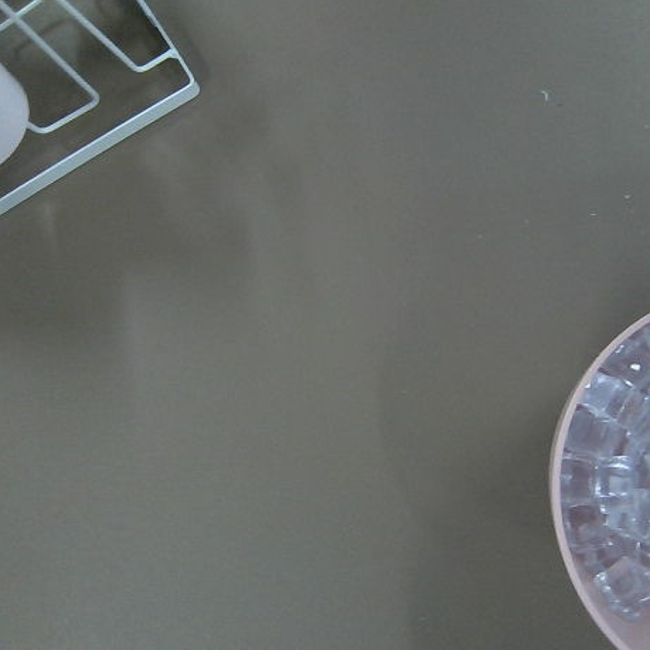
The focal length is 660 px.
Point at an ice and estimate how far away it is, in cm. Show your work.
Position in the image: (629, 589)
Edge pixels: (613, 565), (644, 609)
Size in pixels = sqrt((644 - 613)**2 + (609 - 565)**2) = 54 px
Real size ~ 2.8 cm
Distance = focal length * real size / size in pixels = 660 * 2.8 / 54 = 34.2 cm
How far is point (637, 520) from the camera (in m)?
0.348
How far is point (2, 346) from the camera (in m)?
0.406
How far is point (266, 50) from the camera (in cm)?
43.2
